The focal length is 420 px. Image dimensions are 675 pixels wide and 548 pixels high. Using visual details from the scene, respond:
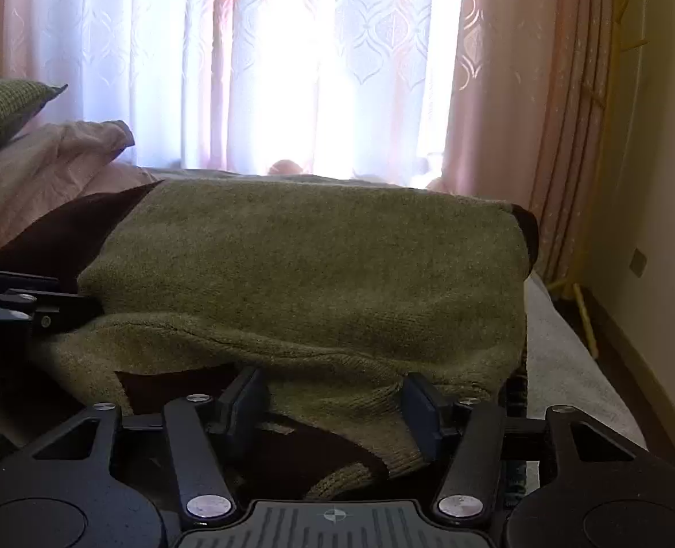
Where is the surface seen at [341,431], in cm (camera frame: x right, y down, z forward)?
(0.1, 4.7, 12.2)

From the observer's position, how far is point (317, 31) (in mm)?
1203

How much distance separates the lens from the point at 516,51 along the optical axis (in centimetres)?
118.4

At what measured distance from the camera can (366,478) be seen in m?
0.108

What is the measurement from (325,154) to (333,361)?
4.313 ft

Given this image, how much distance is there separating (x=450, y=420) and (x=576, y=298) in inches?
66.92

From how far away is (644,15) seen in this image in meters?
1.064

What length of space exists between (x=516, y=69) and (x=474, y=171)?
15.19 inches

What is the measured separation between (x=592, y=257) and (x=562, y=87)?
78.3 centimetres

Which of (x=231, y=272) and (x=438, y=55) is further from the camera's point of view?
(x=438, y=55)

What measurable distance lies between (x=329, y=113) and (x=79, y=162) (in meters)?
0.906

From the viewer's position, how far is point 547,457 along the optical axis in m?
0.073

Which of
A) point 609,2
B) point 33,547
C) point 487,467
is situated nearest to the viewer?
point 33,547

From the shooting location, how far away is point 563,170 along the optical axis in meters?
1.339

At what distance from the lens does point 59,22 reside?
1.187 m

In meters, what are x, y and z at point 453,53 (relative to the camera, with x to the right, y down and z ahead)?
(0.379, -0.708, 1.211)

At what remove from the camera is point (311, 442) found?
0.118 meters

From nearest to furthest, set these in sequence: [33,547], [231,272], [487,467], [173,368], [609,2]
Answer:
[33,547] → [487,467] → [173,368] → [231,272] → [609,2]

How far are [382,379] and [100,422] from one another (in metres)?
0.085

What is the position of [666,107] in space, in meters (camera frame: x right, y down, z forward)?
(1.260, -0.634, 1.175)

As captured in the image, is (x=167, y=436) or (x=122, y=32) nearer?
(x=167, y=436)

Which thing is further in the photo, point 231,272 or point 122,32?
point 122,32

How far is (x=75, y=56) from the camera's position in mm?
1254
